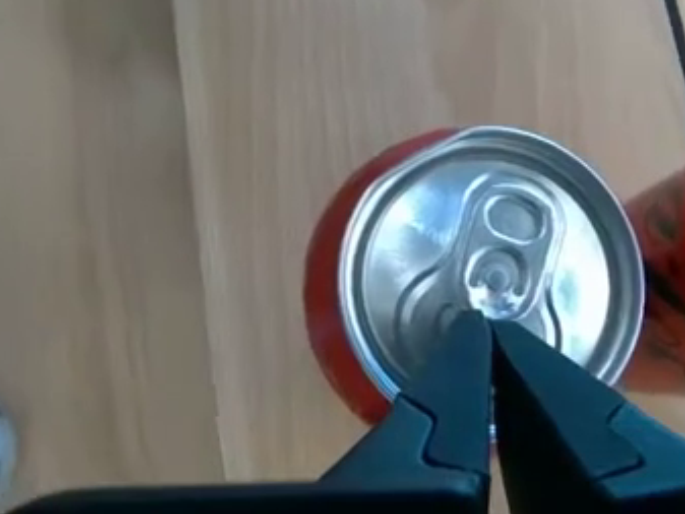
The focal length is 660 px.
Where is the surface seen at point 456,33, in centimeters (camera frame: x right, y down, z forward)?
(4.3, -8.4, 24.3)

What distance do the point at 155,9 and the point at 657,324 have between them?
240 mm

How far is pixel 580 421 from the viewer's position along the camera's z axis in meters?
0.067

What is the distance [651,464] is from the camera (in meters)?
0.058

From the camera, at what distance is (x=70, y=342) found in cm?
27.1

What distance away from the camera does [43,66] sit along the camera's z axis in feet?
0.938

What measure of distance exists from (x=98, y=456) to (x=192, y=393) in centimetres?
4.0

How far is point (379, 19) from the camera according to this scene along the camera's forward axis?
0.243m

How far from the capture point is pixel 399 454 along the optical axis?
0.063 meters

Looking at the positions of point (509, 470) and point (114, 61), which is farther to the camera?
point (114, 61)

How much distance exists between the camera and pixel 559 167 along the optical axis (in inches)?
4.31

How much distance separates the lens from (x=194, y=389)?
0.268m

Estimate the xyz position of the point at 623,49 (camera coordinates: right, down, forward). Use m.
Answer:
(0.110, -0.081, 0.243)

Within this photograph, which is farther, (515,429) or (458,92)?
(458,92)

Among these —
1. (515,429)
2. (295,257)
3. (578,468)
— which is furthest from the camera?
(295,257)

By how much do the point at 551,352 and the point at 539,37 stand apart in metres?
0.191

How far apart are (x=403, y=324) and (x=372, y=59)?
0.159 m

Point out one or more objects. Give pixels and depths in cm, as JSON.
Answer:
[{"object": "red Coca-Cola can", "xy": [478, 291], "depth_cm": 10.4}, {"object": "shelf", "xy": [244, 47], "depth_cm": 24.1}]
